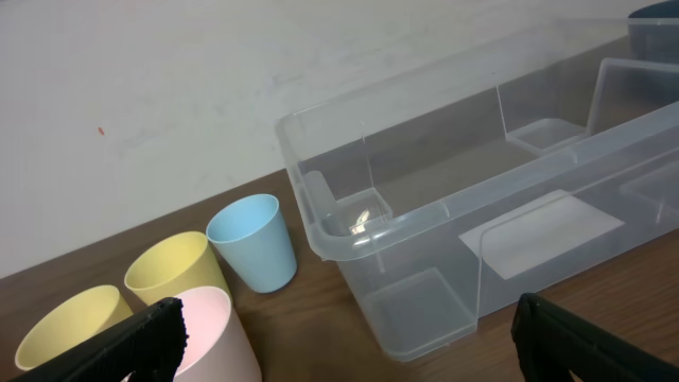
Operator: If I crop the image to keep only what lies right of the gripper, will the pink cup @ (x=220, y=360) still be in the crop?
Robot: no
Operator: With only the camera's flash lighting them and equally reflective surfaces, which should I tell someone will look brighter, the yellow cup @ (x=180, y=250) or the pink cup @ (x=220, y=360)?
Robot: the pink cup
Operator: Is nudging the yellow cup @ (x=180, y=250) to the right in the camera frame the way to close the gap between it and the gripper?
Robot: yes
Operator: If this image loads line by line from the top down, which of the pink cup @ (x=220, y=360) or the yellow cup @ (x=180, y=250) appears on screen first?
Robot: the yellow cup
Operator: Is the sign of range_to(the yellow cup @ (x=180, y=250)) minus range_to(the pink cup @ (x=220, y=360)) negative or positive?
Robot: positive
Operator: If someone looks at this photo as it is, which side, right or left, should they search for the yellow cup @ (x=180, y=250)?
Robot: left
